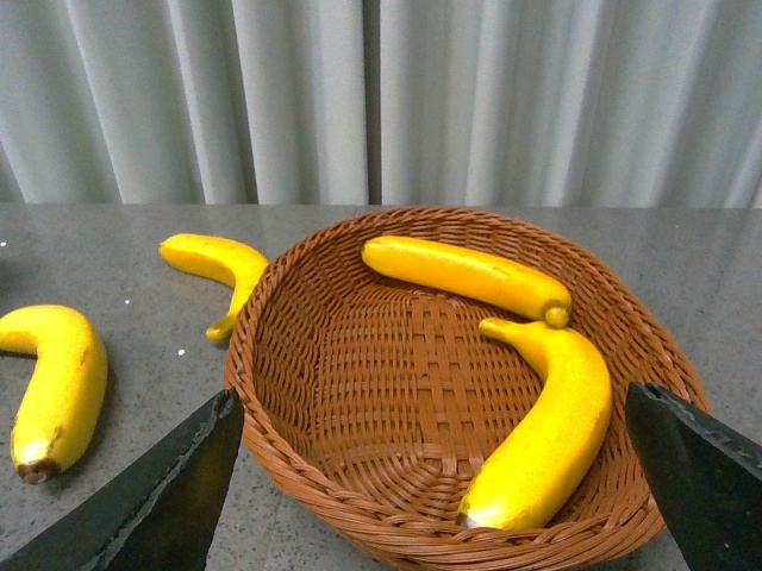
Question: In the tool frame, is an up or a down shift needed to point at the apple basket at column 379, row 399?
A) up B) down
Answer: B)

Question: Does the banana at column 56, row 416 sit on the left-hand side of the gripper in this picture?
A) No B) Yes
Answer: B)

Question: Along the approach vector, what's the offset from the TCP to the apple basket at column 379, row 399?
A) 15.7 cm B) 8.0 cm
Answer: A)

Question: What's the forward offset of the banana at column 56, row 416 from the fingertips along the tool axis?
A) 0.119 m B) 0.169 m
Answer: A)

